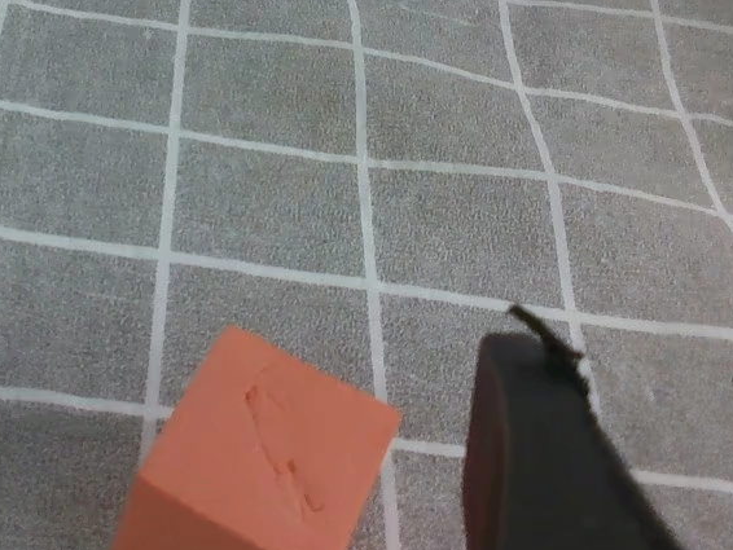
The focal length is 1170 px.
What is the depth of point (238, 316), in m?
0.24
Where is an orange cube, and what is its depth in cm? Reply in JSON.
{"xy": [260, 469], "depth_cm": 18.3}
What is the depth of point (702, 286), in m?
0.28
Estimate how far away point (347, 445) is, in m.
0.19
